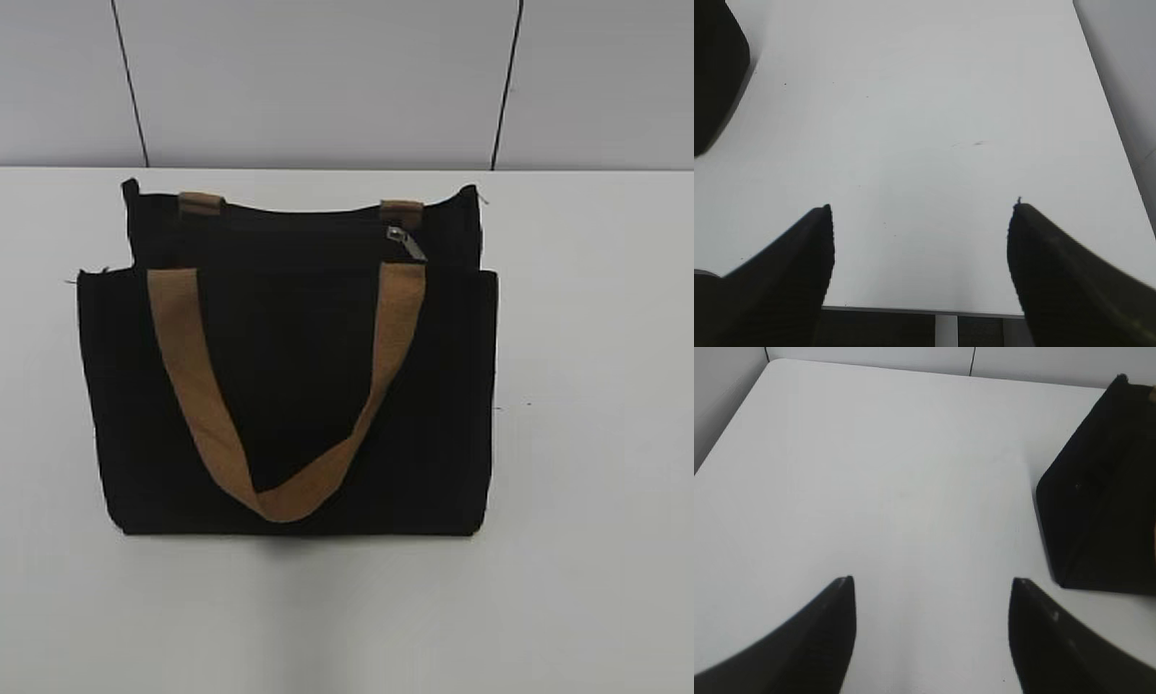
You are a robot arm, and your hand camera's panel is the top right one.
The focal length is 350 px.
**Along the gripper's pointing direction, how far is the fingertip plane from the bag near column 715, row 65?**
About 10.8 in along the axis.

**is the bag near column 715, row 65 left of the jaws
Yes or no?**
Yes.

